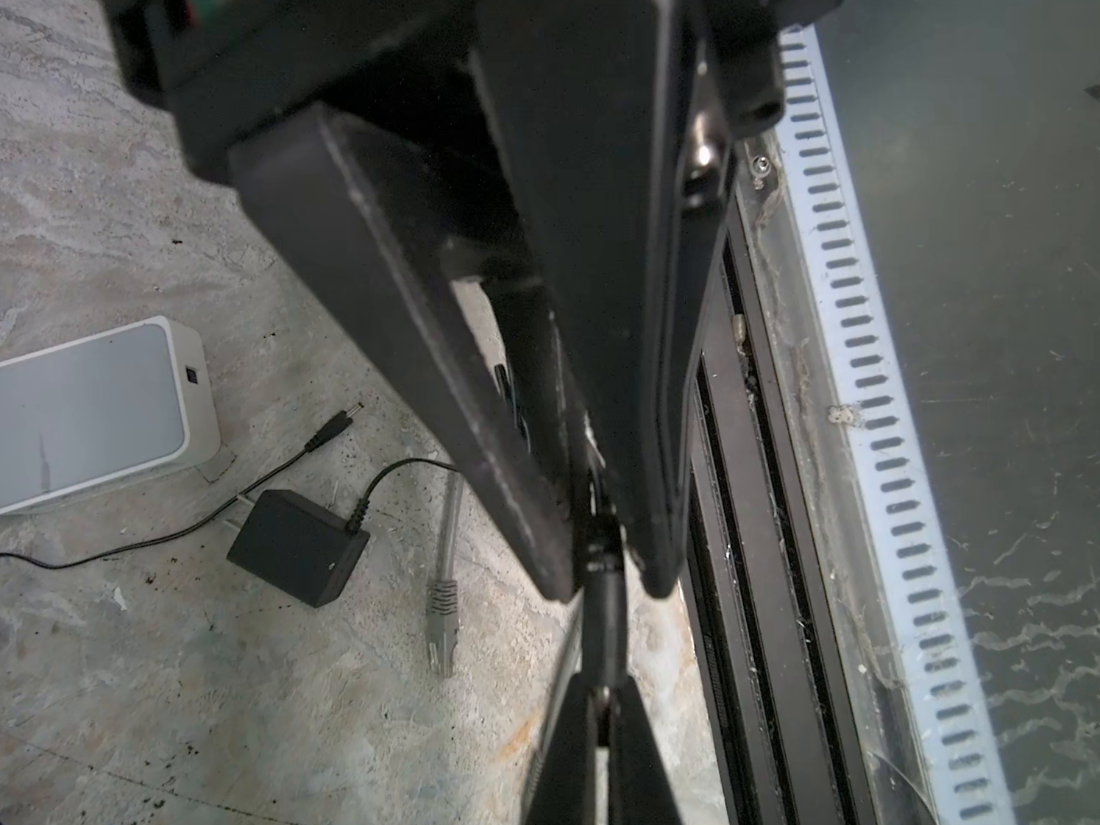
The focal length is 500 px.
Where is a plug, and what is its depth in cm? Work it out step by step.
Pixel: (293, 544)
Edge pixels: (247, 518), (349, 575)
Apparent size = sqrt((349 - 247)**2 + (575 - 518)**2) = 117 px
True size ~ 5.4 cm
Distance = focal length * true size / apparent size = 500 * 5.4 / 117 = 23.1 cm
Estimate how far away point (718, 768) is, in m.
0.251
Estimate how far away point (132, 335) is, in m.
0.248
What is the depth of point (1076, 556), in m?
0.267
